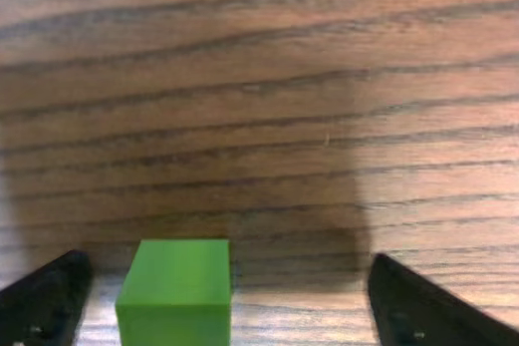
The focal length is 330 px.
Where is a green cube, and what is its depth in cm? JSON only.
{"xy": [174, 290], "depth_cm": 7.5}
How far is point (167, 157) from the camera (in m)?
0.095
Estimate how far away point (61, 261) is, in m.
0.087
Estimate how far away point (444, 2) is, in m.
0.082
